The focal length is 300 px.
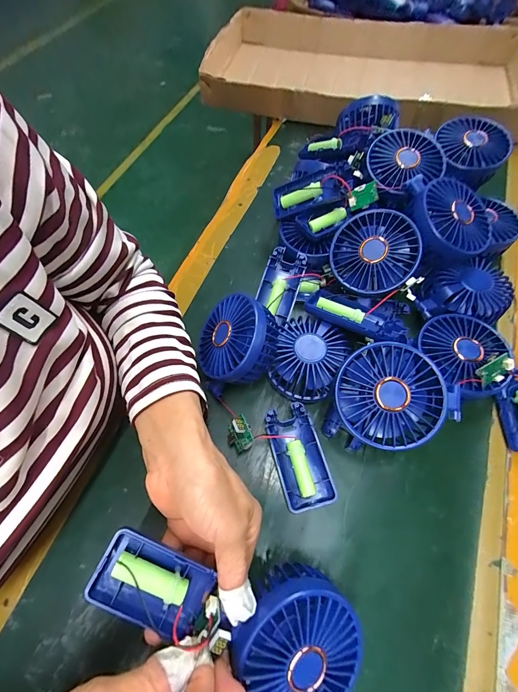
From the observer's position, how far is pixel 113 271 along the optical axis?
260mm

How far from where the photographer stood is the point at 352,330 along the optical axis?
0.979ft

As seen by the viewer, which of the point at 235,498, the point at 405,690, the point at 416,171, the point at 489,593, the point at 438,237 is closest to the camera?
the point at 235,498

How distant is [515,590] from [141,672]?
0.285 metres

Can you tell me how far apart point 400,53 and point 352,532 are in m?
0.917

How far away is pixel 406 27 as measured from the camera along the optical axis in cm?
64.1

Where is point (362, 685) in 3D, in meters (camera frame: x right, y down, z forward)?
(0.075, 0.248, 0.218)

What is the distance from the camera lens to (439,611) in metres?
0.240

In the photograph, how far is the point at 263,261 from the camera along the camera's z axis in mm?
408

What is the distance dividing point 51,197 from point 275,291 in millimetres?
228

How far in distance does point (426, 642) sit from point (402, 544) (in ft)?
0.208

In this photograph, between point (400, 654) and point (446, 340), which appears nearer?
point (400, 654)

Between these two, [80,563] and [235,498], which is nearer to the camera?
[235,498]

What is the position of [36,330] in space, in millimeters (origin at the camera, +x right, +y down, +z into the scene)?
(-139, -9, 182)

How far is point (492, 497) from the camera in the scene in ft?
0.906

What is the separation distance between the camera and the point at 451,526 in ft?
0.876

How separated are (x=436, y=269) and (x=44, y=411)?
1.298 feet

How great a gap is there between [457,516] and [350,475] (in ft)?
0.313

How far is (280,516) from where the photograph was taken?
273mm

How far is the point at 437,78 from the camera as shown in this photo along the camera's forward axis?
0.668 metres

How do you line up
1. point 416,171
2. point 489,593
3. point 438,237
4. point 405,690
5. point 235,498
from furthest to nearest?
1. point 416,171
2. point 438,237
3. point 489,593
4. point 405,690
5. point 235,498

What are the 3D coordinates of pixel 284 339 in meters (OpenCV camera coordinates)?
(0.025, -0.006, 0.305)

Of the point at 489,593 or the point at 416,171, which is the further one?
the point at 416,171
